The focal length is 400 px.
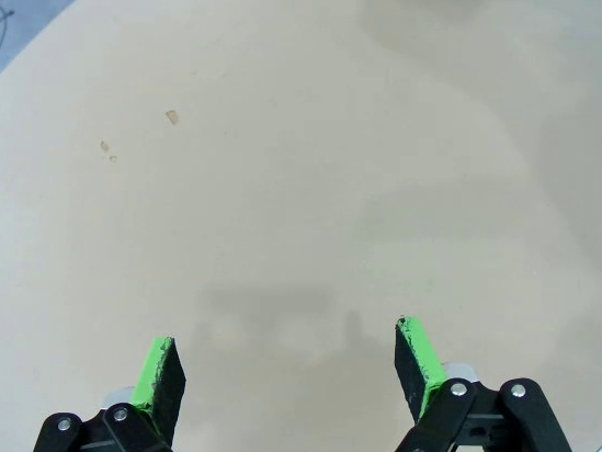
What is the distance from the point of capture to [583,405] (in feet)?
0.717

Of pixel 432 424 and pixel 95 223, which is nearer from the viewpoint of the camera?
pixel 432 424

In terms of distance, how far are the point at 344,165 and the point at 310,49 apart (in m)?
0.091

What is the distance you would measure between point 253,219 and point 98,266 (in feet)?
0.406

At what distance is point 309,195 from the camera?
25.6 cm

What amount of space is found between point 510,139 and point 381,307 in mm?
146

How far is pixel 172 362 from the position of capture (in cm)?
12.4

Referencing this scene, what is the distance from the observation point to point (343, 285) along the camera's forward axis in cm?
24.8

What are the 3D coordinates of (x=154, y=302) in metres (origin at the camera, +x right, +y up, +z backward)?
(-0.102, -0.053, -0.259)

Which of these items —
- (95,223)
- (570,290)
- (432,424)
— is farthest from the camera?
(95,223)

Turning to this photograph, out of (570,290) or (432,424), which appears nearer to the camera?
(432,424)

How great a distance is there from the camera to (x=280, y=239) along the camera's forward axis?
25.5cm

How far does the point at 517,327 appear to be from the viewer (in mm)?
232

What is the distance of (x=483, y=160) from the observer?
0.810 ft

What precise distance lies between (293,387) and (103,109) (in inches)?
9.95

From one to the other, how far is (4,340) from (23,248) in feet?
0.281

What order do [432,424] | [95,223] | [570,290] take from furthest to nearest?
[95,223], [570,290], [432,424]

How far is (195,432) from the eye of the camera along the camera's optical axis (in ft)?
0.805

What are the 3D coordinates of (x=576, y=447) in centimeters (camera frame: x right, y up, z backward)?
(20.9, -16.6, -21.5)

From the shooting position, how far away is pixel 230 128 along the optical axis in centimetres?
26.7

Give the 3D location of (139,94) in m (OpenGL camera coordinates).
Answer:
(-0.124, 0.102, -0.279)

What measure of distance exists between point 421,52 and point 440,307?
7.01 inches

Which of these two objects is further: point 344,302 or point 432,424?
point 344,302
